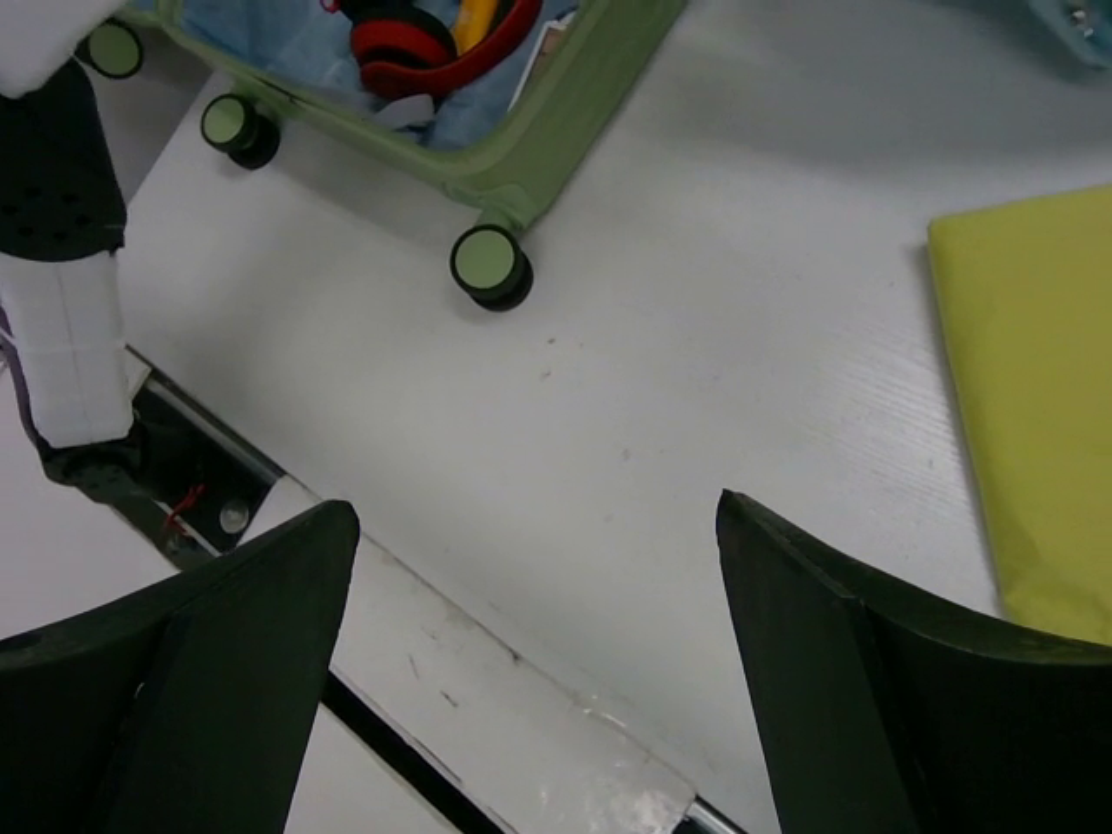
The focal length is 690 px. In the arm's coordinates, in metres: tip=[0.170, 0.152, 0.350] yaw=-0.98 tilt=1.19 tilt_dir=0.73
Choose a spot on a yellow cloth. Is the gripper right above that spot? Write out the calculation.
Yellow cloth: pixel (1020, 268)
Going straight down, the gripper lands at: (720, 587)
Offset right in the image ~ 0.195 m
Offset up in the image ~ 0.179 m
Image right, in the arm's axes = (cos(yaw), sin(yaw)) = (cos(-0.98), sin(-0.98)) = (0.557, -0.830)
Image up, in the arm's axes = (-sin(yaw), cos(yaw)) = (0.830, 0.557)
Move = offset right * image right + offset up * image up = 0.195 * (0.557, -0.830) + 0.179 * (0.830, 0.557) = (0.257, -0.062) m
New position = tip + move = (0.170, 0.152) + (0.257, -0.062) = (0.427, 0.090) m
Length of the move = sqrt(0.257**2 + (-0.062)**2) = 0.264 m
Lined up (within 0.02 m)? 0.264 >= 0.02, so no
